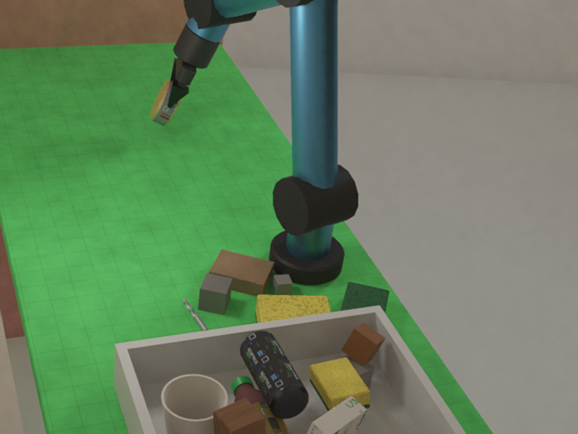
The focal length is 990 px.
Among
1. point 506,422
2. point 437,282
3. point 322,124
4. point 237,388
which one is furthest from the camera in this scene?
point 437,282

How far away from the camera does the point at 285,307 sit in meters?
1.51

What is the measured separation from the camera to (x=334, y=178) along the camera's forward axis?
156.5cm

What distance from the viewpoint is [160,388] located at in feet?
4.52

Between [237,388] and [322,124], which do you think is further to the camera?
[322,124]

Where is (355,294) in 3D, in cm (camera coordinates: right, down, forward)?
(10.5, 12.3, 157.1)

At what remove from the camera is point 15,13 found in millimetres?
2193

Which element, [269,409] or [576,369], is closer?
[269,409]

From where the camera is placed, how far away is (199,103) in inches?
83.36

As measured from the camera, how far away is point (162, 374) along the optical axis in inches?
54.41

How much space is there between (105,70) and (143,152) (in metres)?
0.36

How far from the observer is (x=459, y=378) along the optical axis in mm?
2767

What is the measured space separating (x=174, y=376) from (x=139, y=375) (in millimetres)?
53

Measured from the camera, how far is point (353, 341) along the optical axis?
140.0cm

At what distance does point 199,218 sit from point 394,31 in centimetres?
275.5

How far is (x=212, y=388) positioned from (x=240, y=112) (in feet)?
3.04

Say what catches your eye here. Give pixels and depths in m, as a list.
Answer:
- can (161, 106): 1.869 m
- box (243, 272): 1.588 m

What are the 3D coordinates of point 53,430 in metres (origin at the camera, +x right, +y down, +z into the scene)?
(-0.310, 0.280, 1.295)
